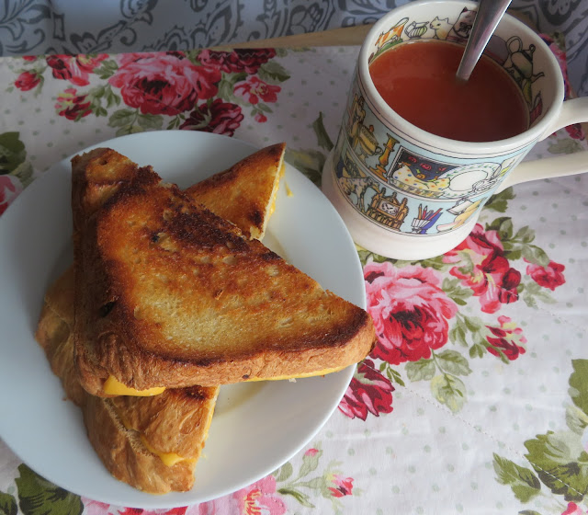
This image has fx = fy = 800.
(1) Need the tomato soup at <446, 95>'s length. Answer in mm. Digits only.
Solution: 73
